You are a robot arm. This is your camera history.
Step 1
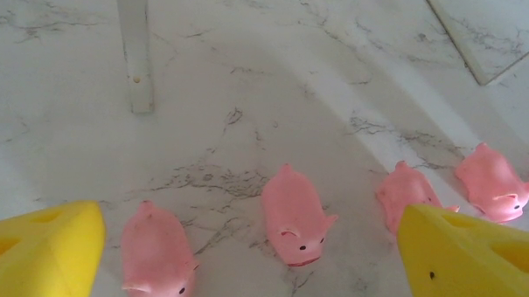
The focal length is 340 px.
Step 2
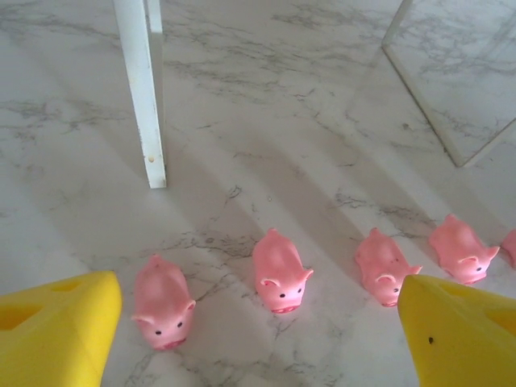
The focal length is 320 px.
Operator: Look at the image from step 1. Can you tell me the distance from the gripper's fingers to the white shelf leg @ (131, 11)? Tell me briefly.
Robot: 97 millimeters from the fingertips.
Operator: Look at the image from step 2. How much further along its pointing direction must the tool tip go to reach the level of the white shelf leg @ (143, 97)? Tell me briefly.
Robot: Approx. 98 millimeters.
